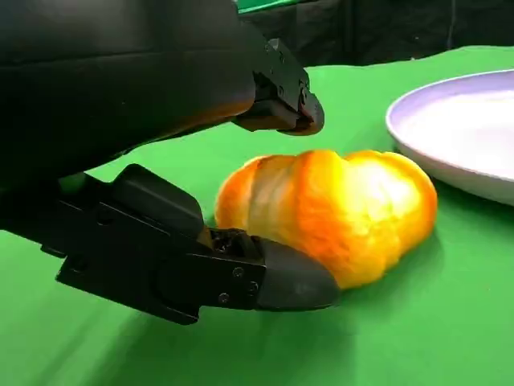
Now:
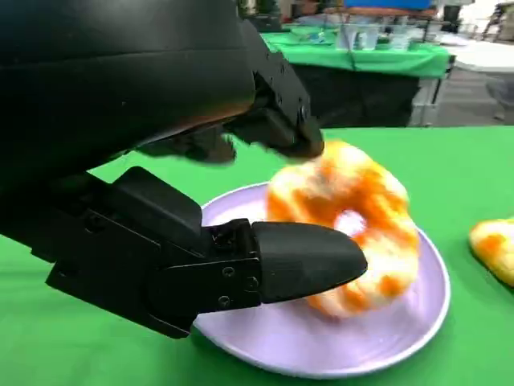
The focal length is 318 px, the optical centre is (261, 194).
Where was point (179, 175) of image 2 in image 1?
[357, 91]
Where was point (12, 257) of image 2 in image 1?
[225, 146]
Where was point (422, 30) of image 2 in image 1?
out of view
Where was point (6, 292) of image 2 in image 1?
[230, 164]
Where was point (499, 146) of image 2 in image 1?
out of view
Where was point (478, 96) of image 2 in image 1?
out of view
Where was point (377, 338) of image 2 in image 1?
out of view
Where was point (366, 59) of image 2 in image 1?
out of view
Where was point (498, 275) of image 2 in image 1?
out of view
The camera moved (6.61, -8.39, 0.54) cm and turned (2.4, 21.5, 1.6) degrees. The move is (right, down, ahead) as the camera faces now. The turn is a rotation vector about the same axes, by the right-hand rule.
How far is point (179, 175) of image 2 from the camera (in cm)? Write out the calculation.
Match in image 1: (357, 91)
Lens distortion: small
Without the rotation = (357, 91) rotated by (-2.4, -21.5, -1.6) degrees = (232, 108)
Disparity in y = 108 - 175 = -67 px
Pixels from centre = 108 - 194 = -86 px
Depth = (focal length × move down - pixels from centre × move ahead) / disparity = (318 × (-8.39) - (-86) × 0.54) / (-67) = (-2668.02 - (-46.44)) / (-67) = -2621.58 / (-67) = 39.1 cm
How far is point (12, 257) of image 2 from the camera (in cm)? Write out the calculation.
Match in image 1: (225, 146)
Lens distortion: small
Without the rotation = (225, 146) rotated by (-2.4, -21.5, -1.6) degrees = (91, 158)
Disparity in y = 158 - 257 = -99 px
Pixels from centre = 158 - 194 = -36 px
Depth = (focal length × move down - pixels from centre × move ahead) / disparity = (318 × (-8.39) - (-36) × 0.54) / (-99) = (-2668.02 - (-19.44)) / (-99) = -2648.58 / (-99) = 26.8 cm
